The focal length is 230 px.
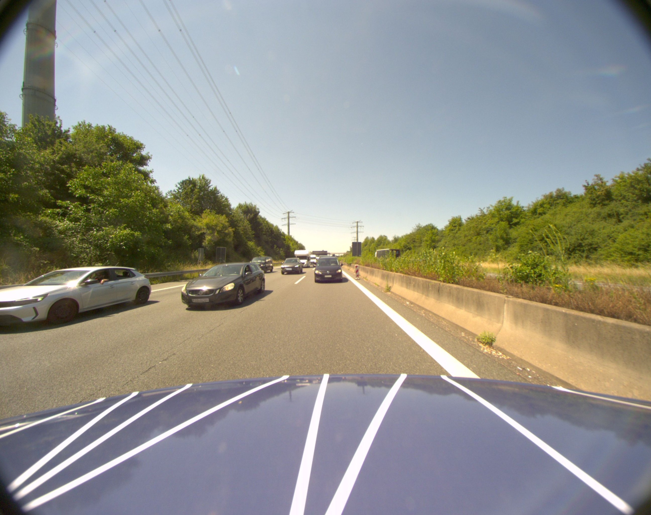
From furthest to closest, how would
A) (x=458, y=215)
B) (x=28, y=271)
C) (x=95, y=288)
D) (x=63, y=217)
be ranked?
(x=458, y=215)
(x=63, y=217)
(x=28, y=271)
(x=95, y=288)

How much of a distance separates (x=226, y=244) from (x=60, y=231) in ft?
61.1

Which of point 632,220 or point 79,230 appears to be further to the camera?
point 632,220

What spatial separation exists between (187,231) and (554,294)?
3845 cm

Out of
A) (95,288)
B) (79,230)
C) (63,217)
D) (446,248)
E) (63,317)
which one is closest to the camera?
(63,317)

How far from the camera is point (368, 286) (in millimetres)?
12669

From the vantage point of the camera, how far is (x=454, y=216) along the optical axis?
2120 inches

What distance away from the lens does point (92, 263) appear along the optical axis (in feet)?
54.9

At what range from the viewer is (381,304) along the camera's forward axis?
7960 mm

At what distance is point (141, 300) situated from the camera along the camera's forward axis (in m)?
8.47

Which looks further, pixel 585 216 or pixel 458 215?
pixel 458 215

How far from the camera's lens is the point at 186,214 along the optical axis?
3130cm

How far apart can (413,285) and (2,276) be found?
60.9 ft

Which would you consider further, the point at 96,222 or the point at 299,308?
the point at 96,222

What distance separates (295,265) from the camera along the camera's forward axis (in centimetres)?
2289

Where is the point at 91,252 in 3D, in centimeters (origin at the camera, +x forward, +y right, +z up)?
(1691, -1738, 57)

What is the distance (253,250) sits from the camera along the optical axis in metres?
50.7

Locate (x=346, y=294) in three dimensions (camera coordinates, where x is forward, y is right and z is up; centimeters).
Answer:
(1040, 88, -156)

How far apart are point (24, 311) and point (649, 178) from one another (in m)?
40.1

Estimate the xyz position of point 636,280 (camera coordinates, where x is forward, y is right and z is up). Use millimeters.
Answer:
(15469, 20972, -1353)

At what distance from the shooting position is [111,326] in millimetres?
6162

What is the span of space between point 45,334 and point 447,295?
978 centimetres

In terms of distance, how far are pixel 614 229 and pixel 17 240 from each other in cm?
4433
